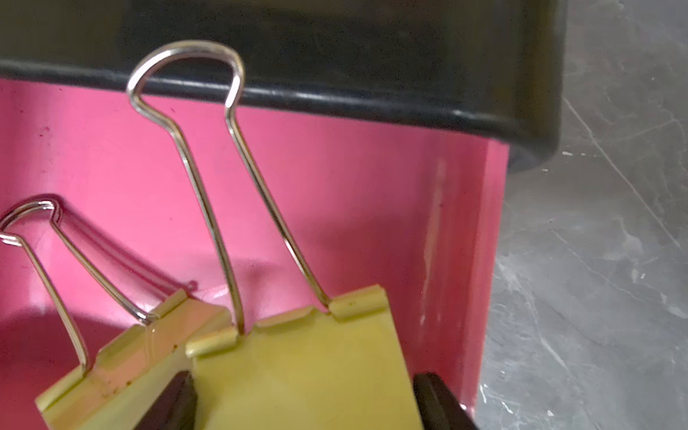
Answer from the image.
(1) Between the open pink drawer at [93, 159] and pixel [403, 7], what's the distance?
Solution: 0.123 m
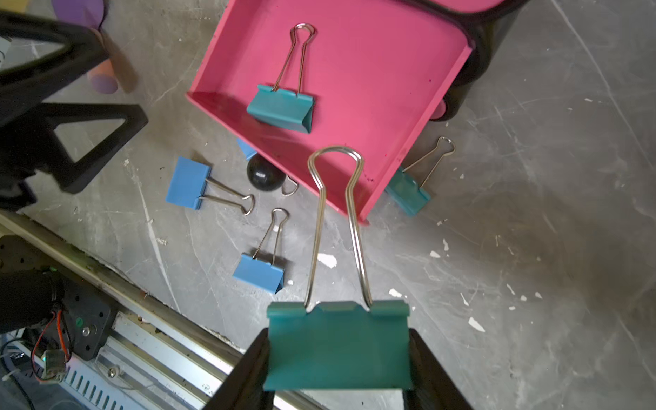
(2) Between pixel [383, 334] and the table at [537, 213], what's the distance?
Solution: 0.227 m
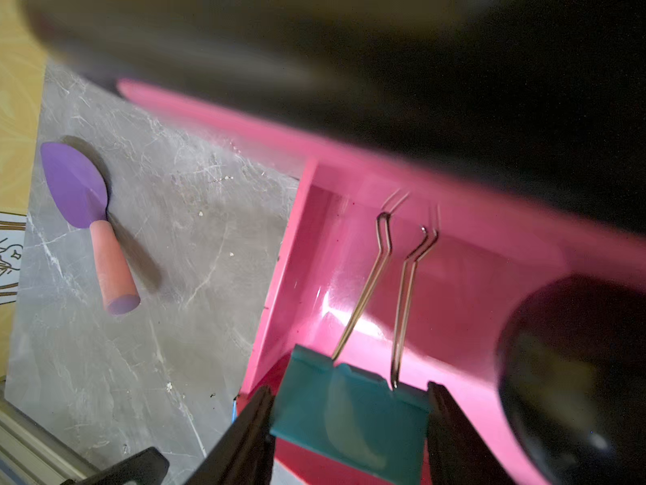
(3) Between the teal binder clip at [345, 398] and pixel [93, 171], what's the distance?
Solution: 0.367 m
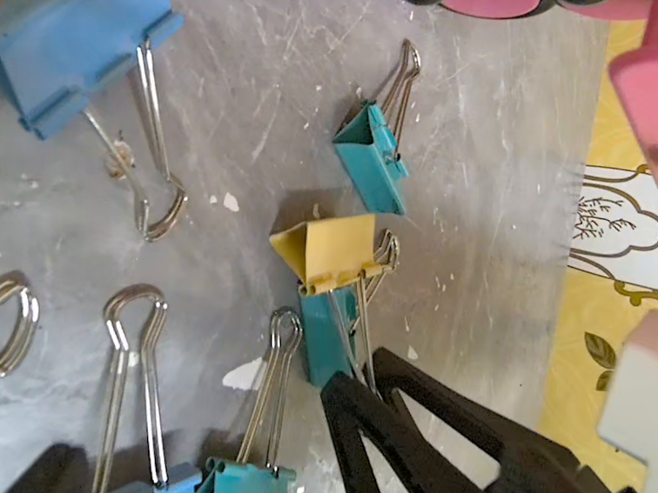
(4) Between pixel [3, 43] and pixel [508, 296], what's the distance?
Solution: 0.474 m
